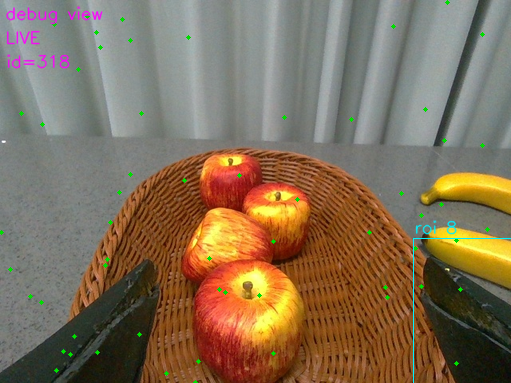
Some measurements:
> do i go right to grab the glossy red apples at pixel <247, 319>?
No
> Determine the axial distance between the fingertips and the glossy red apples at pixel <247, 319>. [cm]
Roughly 4.0 cm.
